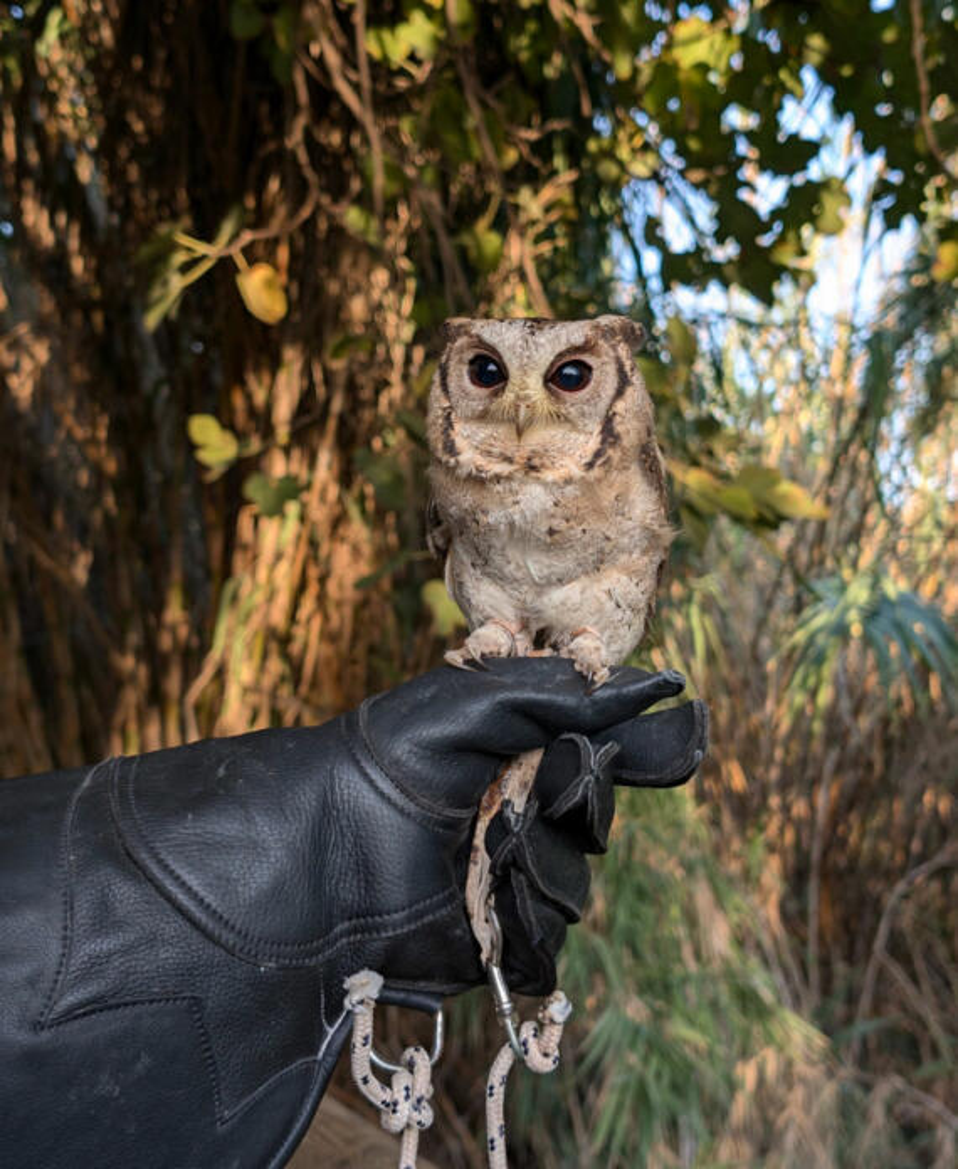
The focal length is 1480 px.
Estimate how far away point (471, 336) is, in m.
0.785
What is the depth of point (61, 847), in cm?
67.3
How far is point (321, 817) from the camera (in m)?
0.707
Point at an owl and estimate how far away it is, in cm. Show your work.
Position in the image: (545, 487)
Endpoints: (528, 319), (592, 682)
Size in pixels = sqrt((592 - 528)^2 + (682 - 319)^2) = 369 px
Actual size ≈ 19.5 cm
Depth = focal length * actual size / size in pixels = 1480 * 19.5 / 369 = 78.2 cm
